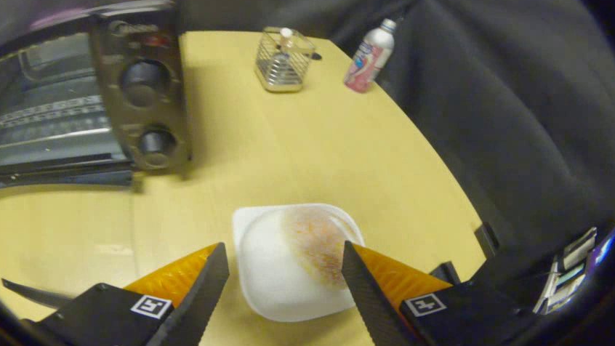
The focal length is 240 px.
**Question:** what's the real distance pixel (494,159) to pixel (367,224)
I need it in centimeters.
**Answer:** 67.2

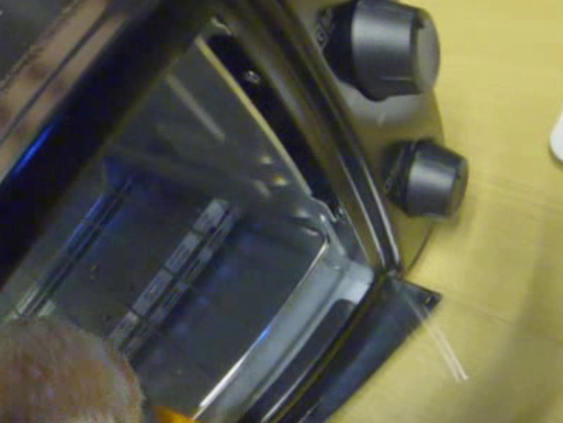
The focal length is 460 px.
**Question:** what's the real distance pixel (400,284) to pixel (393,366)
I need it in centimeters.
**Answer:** 4.6

